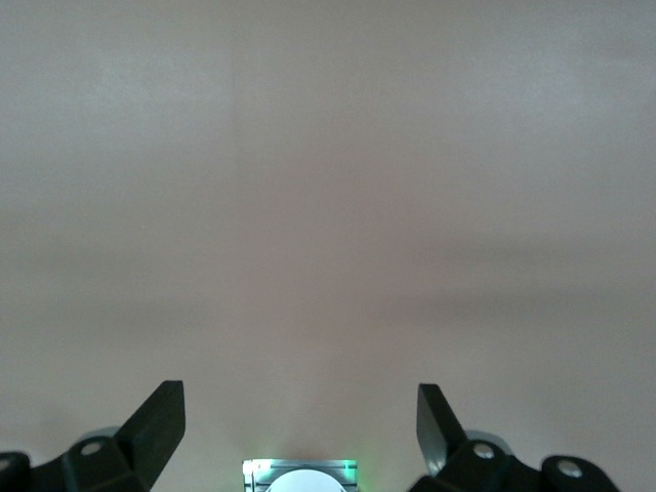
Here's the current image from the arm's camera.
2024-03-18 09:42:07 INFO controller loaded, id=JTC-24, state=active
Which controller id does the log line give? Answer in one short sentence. The controller id is JTC-24.
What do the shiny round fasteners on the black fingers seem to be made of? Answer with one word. Metal
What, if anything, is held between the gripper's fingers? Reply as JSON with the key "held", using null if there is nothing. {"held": null}
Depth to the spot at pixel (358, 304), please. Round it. Estimated at 61 centimetres.
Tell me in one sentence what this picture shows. Two black gripper fingers reach in from the bottom corners in front of a plain, slightly shiny greyish-beige surface, with a white dome-shaped part and greenish light between them at the bottom edge.
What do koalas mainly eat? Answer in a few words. Eucalyptus leaves
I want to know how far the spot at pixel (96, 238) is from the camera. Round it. That's 58 centimetres.
